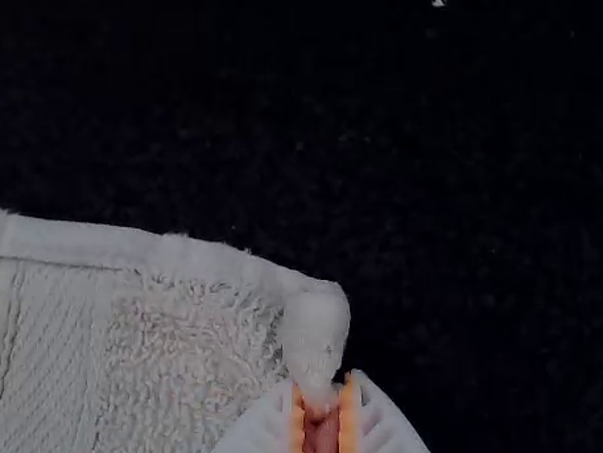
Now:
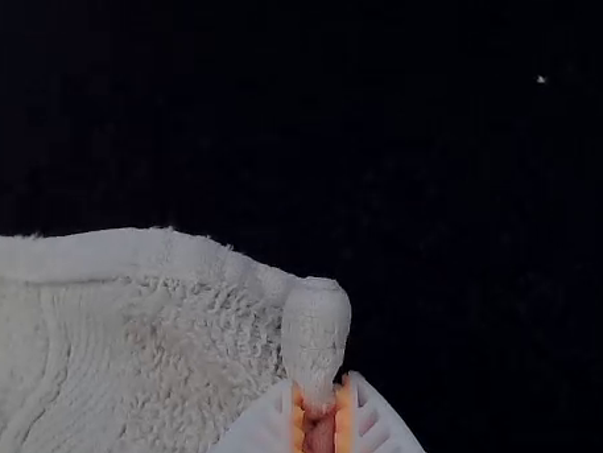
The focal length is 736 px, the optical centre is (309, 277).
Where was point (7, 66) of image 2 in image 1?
out of view
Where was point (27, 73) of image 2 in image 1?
out of view
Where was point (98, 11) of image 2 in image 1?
out of view
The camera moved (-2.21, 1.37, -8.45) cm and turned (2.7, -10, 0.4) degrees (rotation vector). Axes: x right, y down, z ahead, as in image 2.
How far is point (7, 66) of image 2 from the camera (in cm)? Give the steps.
Same point in image 1: out of view, so can't triangulate
Depth by eye ≈ 31.2 cm
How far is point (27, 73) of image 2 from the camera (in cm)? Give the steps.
Same point in image 1: out of view, so can't triangulate
Depth by eye ≈ 30.4 cm
